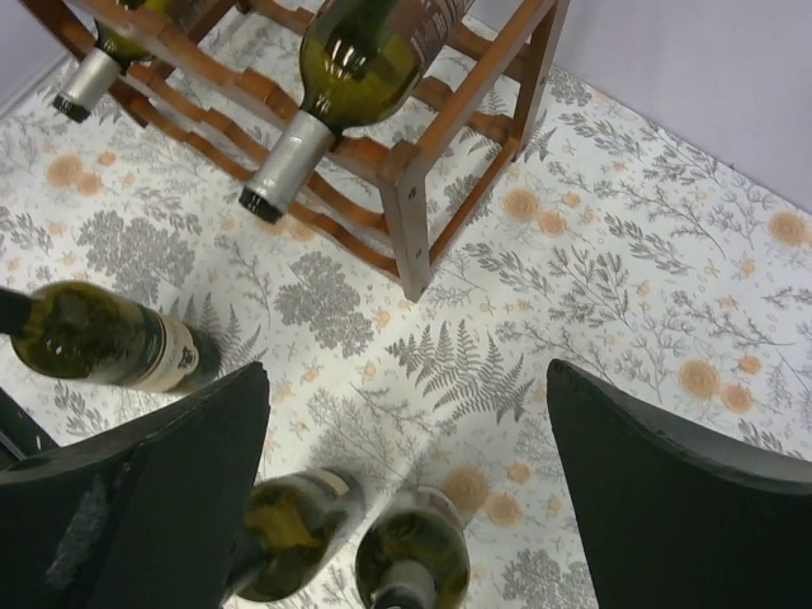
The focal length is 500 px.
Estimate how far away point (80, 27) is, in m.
0.482
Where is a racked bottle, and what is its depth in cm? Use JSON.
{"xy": [114, 51], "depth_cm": 46.3}
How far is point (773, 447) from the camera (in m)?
0.488
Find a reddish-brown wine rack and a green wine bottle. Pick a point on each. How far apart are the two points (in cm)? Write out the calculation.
Reddish-brown wine rack: pixel (399, 168), depth: about 28.9 cm
Green wine bottle: pixel (412, 565), depth: about 27.1 cm
Gap across the image: about 22.3 cm
Depth gap = 28.9 - 27.1 = 1.8 cm
Total distance = sqrt(gap across the image^2 + depth gap^2) = sqrt(22.3^2 + 1.8^2) = 22.4 cm
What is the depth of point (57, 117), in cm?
63.6
